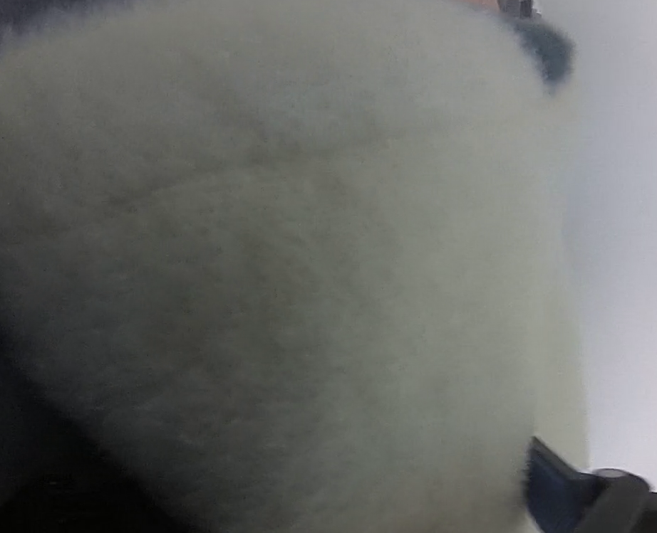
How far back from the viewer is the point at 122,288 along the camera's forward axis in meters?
0.080

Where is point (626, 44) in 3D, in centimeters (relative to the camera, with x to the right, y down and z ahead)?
(63.5, -51.4, 100.8)

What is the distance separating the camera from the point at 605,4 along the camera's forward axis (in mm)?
996

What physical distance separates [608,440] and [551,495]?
1580 millimetres

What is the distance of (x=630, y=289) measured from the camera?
1.219m

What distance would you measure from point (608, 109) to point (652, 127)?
0.110 metres

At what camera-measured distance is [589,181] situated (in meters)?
1.171

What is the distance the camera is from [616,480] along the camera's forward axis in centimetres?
9.0

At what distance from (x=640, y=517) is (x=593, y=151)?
124.0 centimetres

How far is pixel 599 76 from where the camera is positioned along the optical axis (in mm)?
1068

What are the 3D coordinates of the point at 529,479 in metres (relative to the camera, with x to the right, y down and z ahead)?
(0.045, 0.048, 0.112)

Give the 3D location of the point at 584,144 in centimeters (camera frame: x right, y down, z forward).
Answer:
(57.9, -29.7, 114.2)

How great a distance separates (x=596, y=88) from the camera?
42.59 inches

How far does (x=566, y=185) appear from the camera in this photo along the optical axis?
1.199 m

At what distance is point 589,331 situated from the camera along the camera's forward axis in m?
1.310

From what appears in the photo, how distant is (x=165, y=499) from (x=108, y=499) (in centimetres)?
1.1
